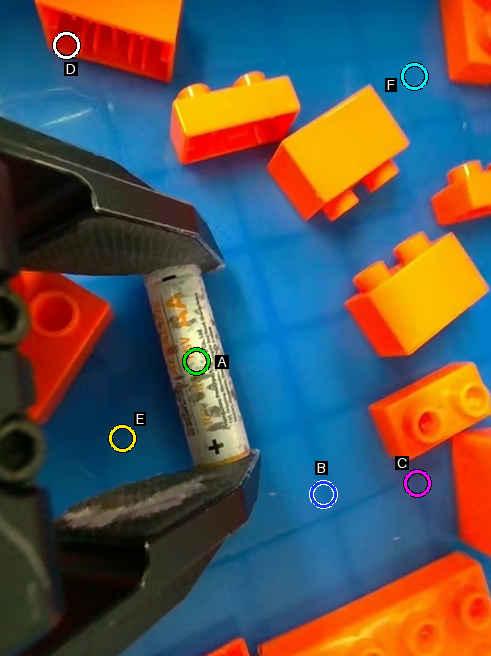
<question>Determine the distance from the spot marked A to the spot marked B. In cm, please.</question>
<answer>5.3</answer>
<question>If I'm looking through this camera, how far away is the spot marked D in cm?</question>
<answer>10.4</answer>
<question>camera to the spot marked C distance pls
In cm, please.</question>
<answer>12.1</answer>
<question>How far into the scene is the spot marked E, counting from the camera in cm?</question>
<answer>10.5</answer>
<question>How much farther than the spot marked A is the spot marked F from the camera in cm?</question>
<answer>3.6</answer>
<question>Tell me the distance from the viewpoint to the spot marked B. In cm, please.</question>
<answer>11.5</answer>
